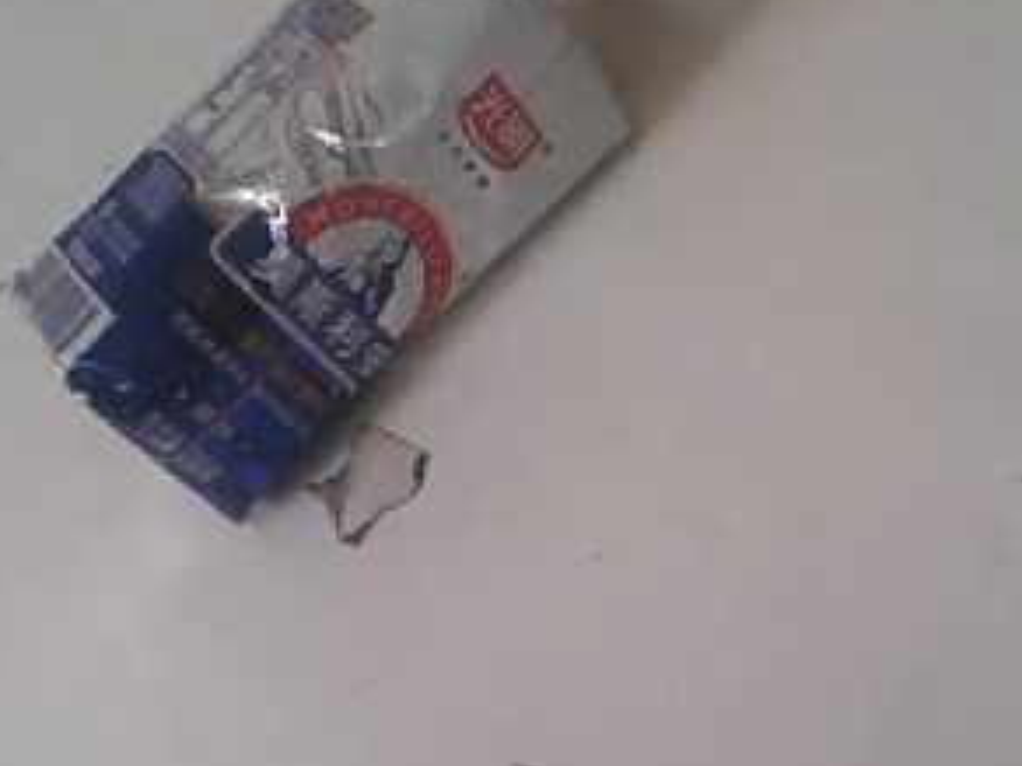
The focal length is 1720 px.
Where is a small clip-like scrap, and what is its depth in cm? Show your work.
Pixel: (376, 487)
Edge pixels: (333, 528), (404, 437)
Apparent size = √((404 − 333)² + (528 − 437)²) = 115 px
Real size ≈ 2.0 cm
Depth = focal length × real size ÷ apparent size = 1720 × 2.0 ÷ 115 = 29.9 cm
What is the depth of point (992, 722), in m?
0.22
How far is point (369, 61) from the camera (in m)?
0.28
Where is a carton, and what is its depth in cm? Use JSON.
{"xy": [316, 250], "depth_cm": 28.2}
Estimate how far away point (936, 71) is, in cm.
28.1
